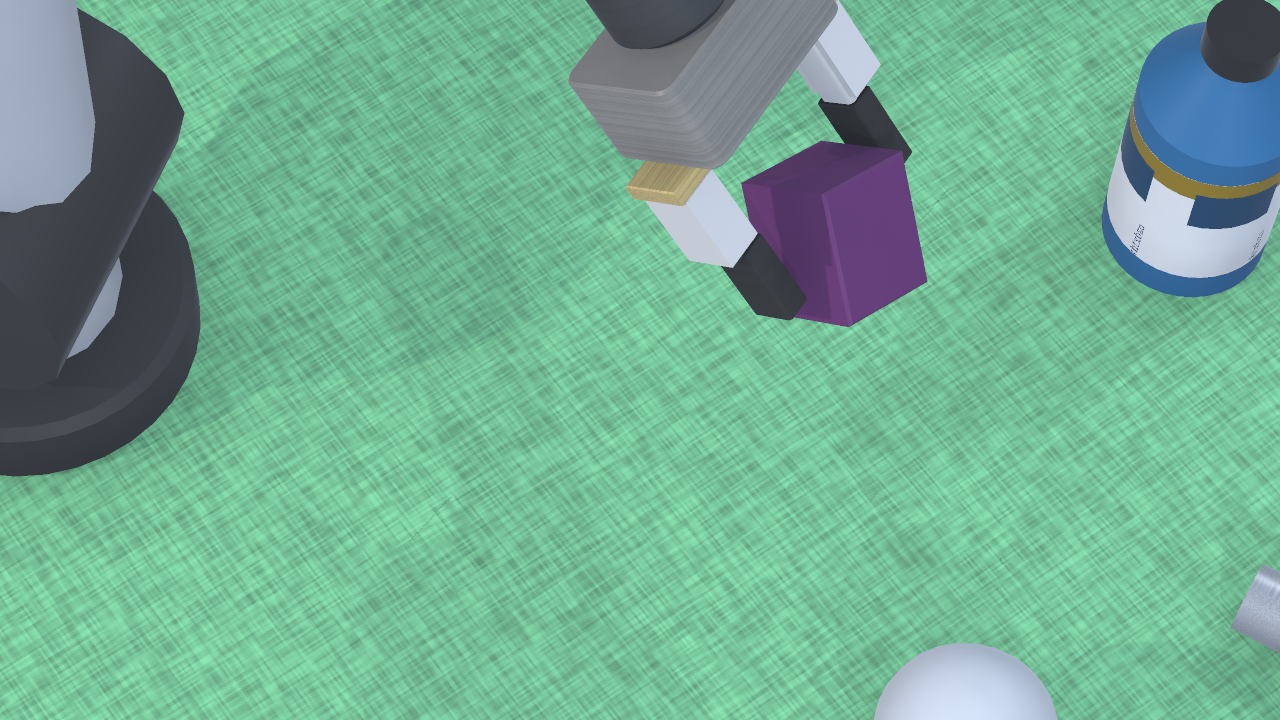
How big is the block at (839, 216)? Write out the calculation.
Physical size ≈ 5.7 cm
Endpoints: (807, 148), (882, 307)
Size in the image = √((882 - 807)² + (307 - 148)²) = 176 px
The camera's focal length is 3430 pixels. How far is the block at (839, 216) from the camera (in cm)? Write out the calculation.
Distance from the camera = focal length · physical size / size in the image = 3430 · 5.7 / 176 = 111.1 cm
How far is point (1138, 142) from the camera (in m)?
1.302
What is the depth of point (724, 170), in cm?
138.1
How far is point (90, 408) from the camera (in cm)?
127.8
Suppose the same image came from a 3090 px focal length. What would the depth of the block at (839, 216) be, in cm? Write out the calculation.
Distance from the camera = focal length · physical size / size in the image = 3090 · 5.7 / 176 = 100.1 cm
